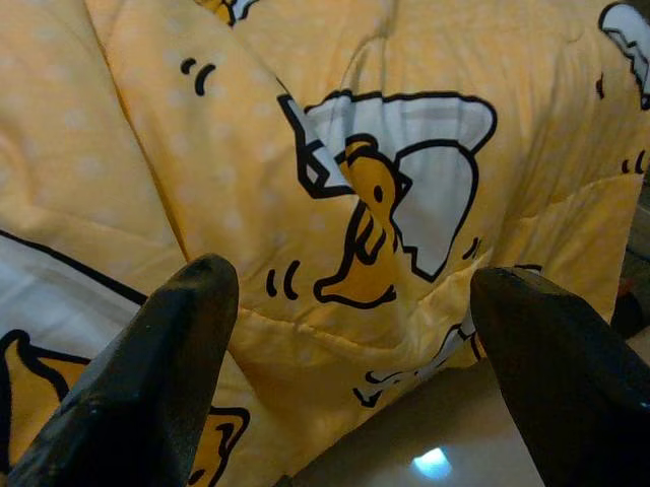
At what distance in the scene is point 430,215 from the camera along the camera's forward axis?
0.33m

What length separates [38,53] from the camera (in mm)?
225

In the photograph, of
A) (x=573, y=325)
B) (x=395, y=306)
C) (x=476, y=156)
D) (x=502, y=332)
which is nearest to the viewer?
(x=573, y=325)

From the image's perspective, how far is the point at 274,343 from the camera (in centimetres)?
28.2

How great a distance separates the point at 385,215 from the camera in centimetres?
30.7

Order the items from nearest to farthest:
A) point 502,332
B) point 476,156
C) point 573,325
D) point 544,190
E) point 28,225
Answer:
point 573,325 → point 502,332 → point 28,225 → point 476,156 → point 544,190

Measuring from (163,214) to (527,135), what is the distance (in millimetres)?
301

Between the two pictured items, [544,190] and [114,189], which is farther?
[544,190]

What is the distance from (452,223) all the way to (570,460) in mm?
288

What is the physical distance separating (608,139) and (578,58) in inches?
3.85

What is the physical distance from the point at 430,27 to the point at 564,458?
37.0cm

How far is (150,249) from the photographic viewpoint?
225mm

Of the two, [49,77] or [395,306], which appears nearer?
[49,77]

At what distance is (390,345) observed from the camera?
31.2 cm

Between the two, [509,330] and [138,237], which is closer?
[509,330]

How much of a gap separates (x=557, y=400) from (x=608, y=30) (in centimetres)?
47.7

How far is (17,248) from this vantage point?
0.677ft

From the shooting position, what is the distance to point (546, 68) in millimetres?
363

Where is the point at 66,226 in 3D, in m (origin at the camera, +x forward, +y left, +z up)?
(0.211, 0.131, 0.007)

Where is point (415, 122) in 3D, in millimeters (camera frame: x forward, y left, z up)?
(309, -69, 88)

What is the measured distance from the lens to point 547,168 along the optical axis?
0.39 m

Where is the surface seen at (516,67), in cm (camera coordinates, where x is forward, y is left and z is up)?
(35.4, -16.6, 14.8)

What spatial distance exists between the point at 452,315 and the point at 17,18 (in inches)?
15.18
